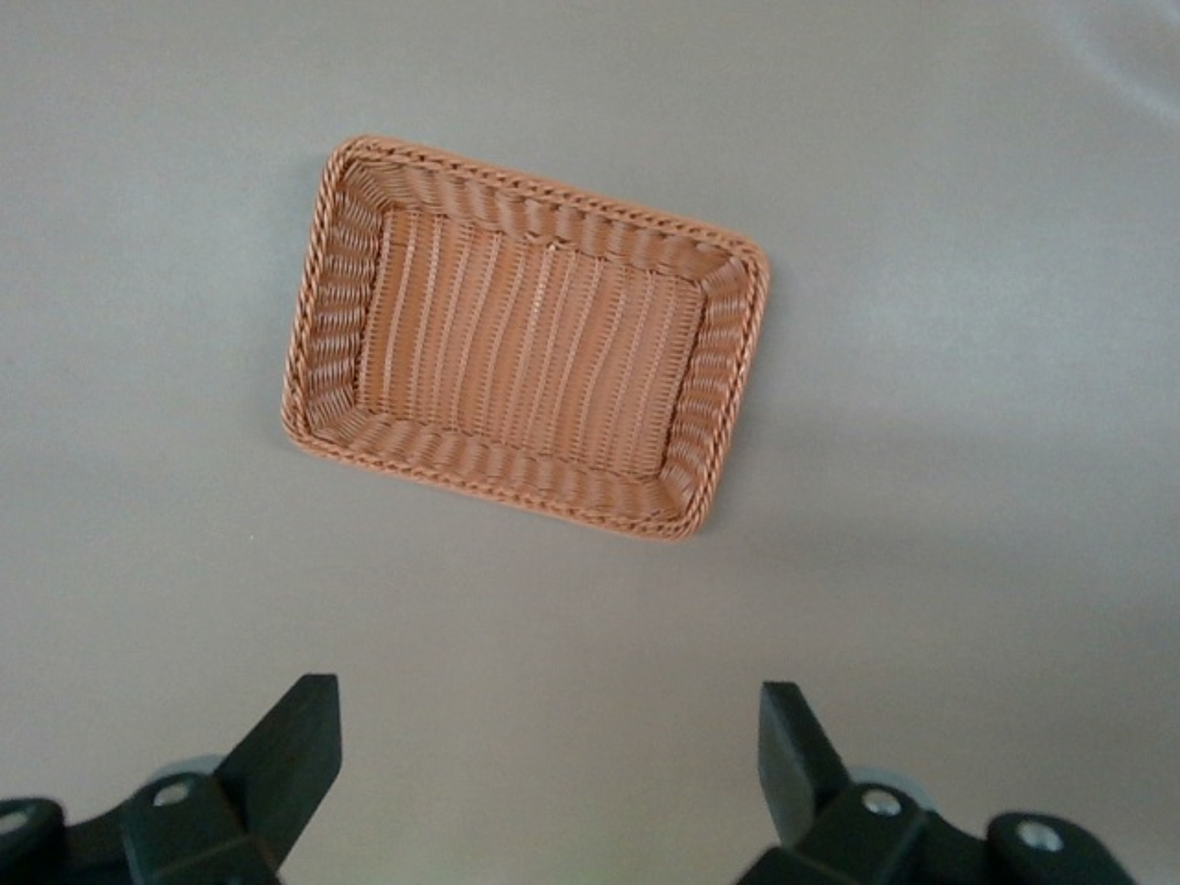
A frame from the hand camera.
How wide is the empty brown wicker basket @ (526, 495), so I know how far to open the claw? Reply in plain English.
Just about 244 mm.
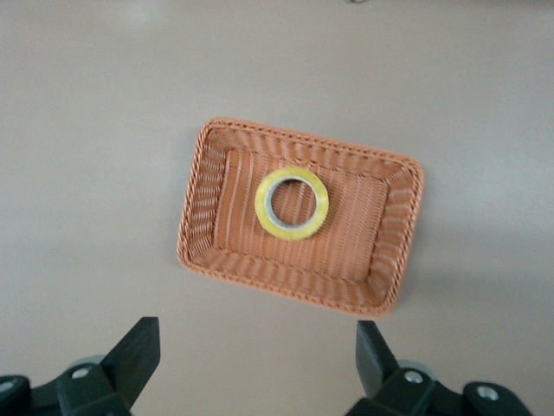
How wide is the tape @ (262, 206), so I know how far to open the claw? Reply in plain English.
Just about 119 mm.
